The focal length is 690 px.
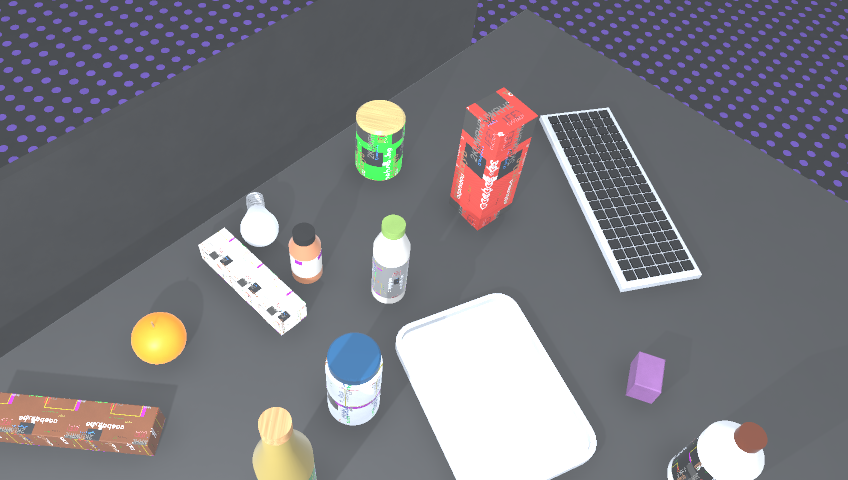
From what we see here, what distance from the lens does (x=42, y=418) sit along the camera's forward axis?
0.797 meters

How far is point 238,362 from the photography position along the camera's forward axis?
0.898 meters

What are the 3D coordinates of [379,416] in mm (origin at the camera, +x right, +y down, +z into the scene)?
(-56, 222, 872)

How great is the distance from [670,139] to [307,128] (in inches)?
25.86

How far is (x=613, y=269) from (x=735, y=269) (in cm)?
19.8

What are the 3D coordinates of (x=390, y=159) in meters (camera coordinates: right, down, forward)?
(-0.051, -0.123, 1.059)

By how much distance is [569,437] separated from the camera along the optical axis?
34.41 inches

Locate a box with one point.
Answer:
[253, 281]

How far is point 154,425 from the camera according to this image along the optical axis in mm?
808

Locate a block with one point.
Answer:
[645,377]

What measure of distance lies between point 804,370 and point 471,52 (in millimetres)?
770

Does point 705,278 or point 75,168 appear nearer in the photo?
point 75,168

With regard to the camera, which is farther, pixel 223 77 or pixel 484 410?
pixel 223 77

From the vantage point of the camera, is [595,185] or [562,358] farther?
[595,185]

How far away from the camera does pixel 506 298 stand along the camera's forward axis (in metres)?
0.975

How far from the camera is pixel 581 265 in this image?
103.5 centimetres

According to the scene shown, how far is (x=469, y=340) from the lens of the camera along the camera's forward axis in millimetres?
942

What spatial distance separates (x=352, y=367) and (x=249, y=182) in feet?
1.997

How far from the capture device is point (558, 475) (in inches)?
33.33
